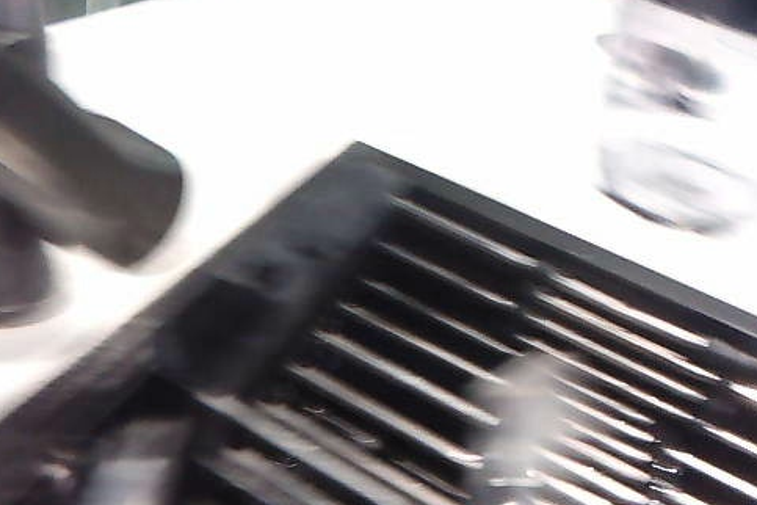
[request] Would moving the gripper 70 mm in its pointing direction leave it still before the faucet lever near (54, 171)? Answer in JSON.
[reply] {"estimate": true}
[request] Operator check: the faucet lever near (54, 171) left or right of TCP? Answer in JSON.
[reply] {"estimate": "left"}
